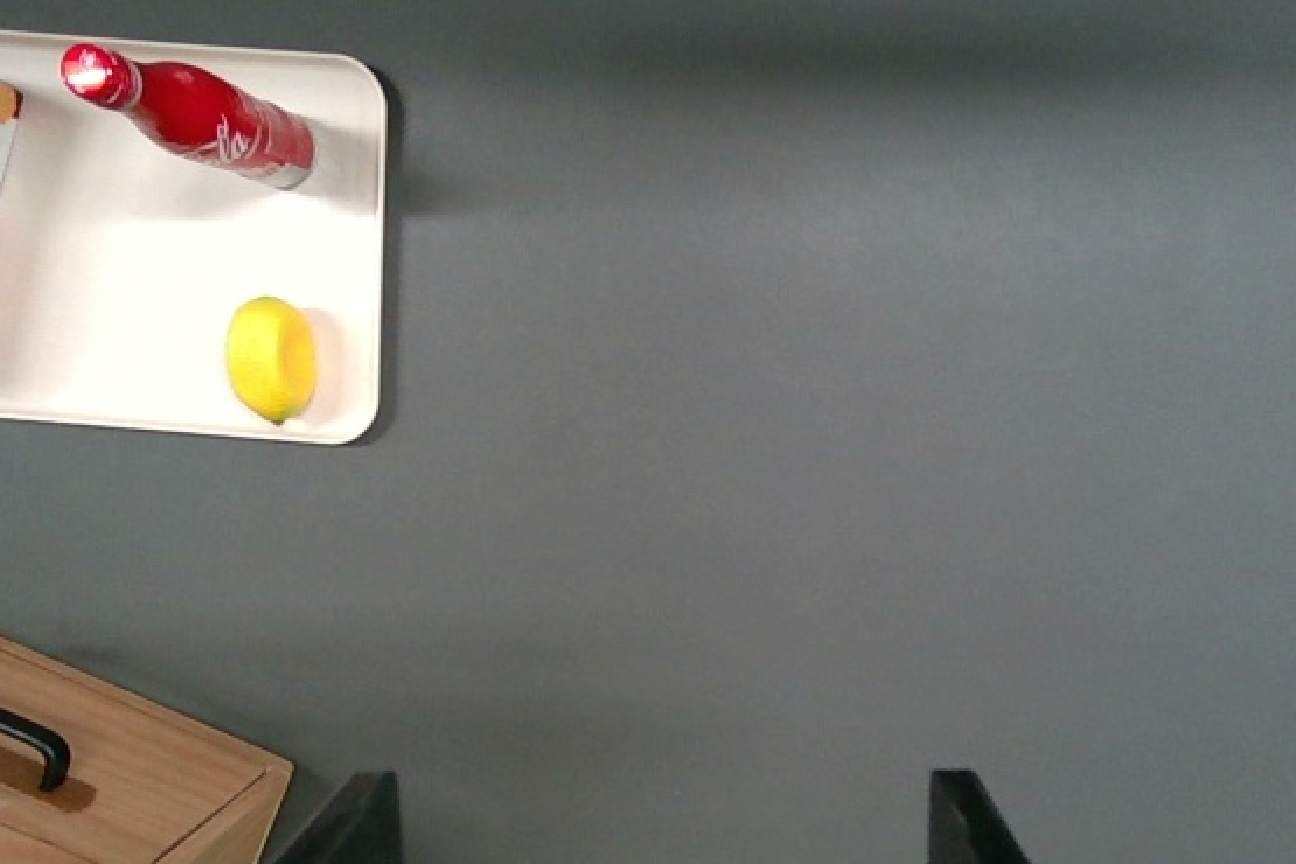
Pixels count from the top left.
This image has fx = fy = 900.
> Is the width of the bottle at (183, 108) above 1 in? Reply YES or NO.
YES.
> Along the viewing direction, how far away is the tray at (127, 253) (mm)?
635
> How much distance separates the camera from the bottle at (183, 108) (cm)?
49
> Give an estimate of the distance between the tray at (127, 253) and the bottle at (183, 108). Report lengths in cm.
20
